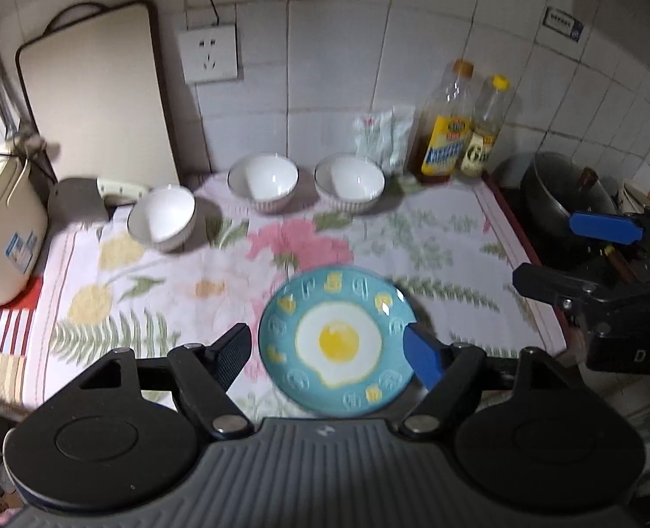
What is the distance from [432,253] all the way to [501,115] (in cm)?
31.3

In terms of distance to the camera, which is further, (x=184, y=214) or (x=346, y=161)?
(x=346, y=161)

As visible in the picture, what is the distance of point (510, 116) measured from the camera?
572 mm

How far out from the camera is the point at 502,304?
487 mm

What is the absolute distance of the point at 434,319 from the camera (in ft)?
1.525

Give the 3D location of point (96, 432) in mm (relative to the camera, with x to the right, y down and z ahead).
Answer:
(-47, 35, 48)

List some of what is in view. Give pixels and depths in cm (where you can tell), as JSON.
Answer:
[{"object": "large bottle", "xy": [446, 127], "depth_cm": 51.6}, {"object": "white packet", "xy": [384, 138], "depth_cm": 55.7}, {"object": "rice cooker", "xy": [2, 228]}, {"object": "cutting board", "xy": [97, 100], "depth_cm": 38.3}, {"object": "floral cloth", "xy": [242, 263], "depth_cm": 49.6}, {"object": "smaller bottle", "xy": [483, 131], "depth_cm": 53.9}]

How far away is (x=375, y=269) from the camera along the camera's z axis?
507 millimetres

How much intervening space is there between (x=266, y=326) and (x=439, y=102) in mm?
466

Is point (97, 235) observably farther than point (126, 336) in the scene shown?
Yes

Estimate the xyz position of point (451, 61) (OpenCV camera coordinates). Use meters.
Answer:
(0.223, -0.353, 0.463)

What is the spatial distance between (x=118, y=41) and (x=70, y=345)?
18.45 inches

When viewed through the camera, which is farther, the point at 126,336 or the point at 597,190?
the point at 597,190

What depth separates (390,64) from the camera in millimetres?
467

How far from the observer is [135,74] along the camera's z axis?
1.221 feet

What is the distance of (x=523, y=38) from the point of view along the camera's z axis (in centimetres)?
41.3

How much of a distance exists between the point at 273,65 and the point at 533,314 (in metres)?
0.598

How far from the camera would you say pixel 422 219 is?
1.896ft
